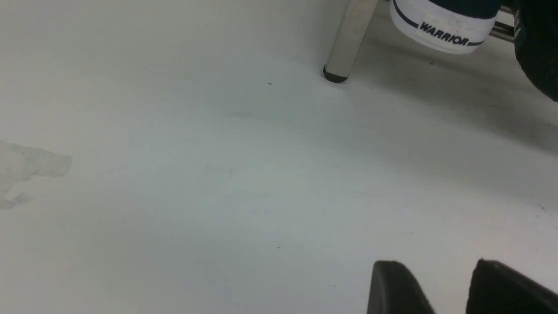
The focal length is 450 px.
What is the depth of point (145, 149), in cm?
27.2
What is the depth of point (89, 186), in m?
0.244
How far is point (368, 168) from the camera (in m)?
0.312
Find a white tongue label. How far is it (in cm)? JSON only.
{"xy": [441, 34], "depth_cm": 28.3}
